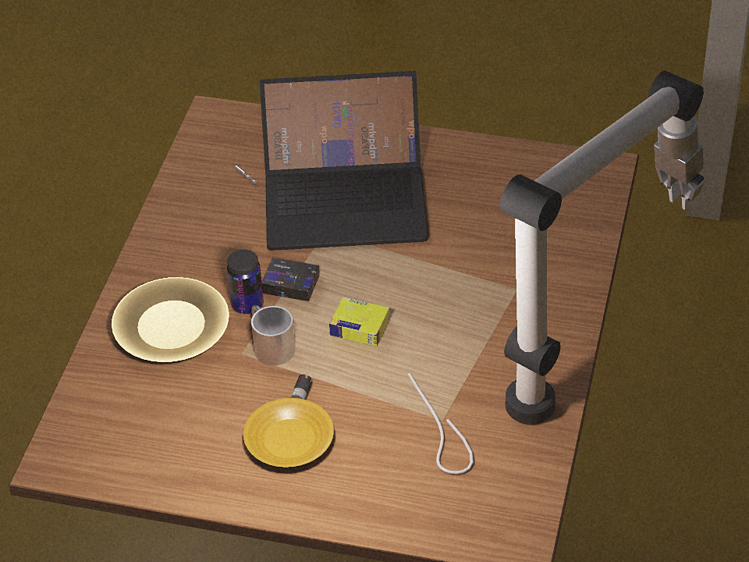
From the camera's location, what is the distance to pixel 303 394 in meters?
3.292

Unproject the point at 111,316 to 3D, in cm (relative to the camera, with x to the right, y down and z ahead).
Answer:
(-48.7, 6.6, 347.0)

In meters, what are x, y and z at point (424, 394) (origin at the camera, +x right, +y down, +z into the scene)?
(0.089, 0.200, 3.311)

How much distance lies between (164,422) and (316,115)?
0.751 metres

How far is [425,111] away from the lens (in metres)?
5.309

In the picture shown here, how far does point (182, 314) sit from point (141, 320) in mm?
75

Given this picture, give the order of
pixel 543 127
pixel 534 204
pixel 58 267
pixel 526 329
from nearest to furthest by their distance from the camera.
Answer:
1. pixel 534 204
2. pixel 526 329
3. pixel 58 267
4. pixel 543 127

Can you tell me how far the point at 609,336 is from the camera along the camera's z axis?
15.338 feet

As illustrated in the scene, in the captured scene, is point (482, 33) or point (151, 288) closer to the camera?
point (151, 288)

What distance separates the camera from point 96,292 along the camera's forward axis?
483.7 cm

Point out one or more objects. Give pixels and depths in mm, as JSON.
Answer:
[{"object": "mug", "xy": [272, 335], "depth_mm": 3317}, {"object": "plate", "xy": [170, 319], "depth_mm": 3454}]

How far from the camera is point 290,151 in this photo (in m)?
3.708

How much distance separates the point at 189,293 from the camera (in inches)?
137.47

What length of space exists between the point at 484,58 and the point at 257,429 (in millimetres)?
2452

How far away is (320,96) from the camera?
145.32 inches

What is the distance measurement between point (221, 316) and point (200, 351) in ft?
0.314

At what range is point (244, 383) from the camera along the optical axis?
10.967ft

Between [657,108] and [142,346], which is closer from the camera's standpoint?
[657,108]
